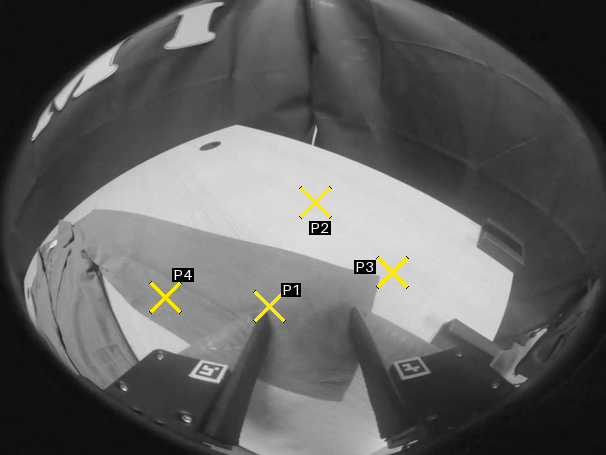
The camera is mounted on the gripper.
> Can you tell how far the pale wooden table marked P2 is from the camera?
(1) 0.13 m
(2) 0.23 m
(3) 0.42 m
(2) 0.23 m
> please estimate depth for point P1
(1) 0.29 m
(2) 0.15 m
(2) 0.15 m
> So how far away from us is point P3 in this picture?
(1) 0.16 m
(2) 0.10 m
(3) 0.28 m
(1) 0.16 m
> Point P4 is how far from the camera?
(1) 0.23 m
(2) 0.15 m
(2) 0.15 m
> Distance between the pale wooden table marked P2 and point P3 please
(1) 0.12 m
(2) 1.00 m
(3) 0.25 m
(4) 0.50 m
(1) 0.12 m
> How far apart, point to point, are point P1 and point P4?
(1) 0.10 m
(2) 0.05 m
(1) 0.10 m
